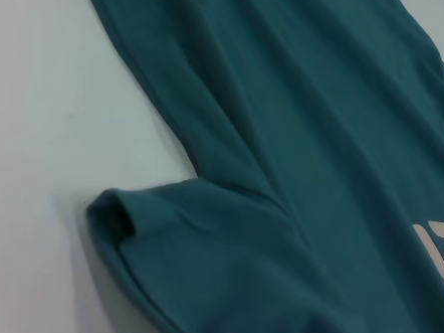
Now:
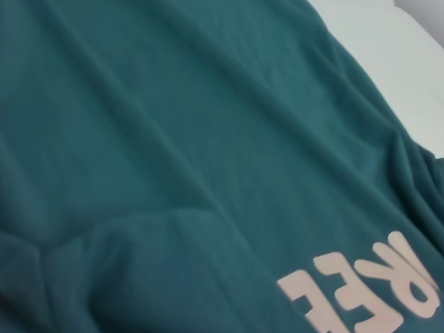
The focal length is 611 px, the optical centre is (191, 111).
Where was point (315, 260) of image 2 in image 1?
[430, 222]
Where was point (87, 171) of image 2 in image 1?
[264, 100]
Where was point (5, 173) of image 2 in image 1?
[219, 79]
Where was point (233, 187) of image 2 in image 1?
[366, 148]
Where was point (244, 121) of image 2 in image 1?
[372, 103]
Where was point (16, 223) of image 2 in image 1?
[229, 114]
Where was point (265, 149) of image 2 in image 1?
[389, 129]
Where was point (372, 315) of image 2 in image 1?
out of view
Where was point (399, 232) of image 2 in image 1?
out of view
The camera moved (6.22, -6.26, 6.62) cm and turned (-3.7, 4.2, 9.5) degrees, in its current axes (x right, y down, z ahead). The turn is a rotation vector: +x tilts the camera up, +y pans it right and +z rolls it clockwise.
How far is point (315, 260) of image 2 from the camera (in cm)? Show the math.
Same point in image 1: (430, 222)
Lens distortion: small
With the camera's turn undone = (430, 222) rotated by (3.7, -4.2, -9.5) degrees = (390, 144)
Parallax in y = 144 - 260 = -116 px
Pixels from centre = 144 - 111 = 33 px
Depth = (focal length * move down - pixels from centre * move ahead) / parallax = (611 * (-6.26) - 33 * 6.62) / (-116) = (-3824.86 - 218.46) / (-116) = -4043.32 / (-116) = 34.9 cm
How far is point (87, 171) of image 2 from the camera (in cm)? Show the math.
Same point in image 1: (264, 100)
Lens distortion: small
With the camera's turn undone = (264, 100) rotated by (3.7, -4.2, -9.5) degrees = (213, 53)
Parallax in x = 213 - 87 = 126 px
Pixels from centre = 213 - 191 = 22 px
Depth = (focal length * move right - pixels from centre * move ahead) / parallax = (611 * 6.22 - 22 * 6.62) / 126 = (3800.42 - 145.64) / 126 = 3654.78 / 126 = 29.0 cm
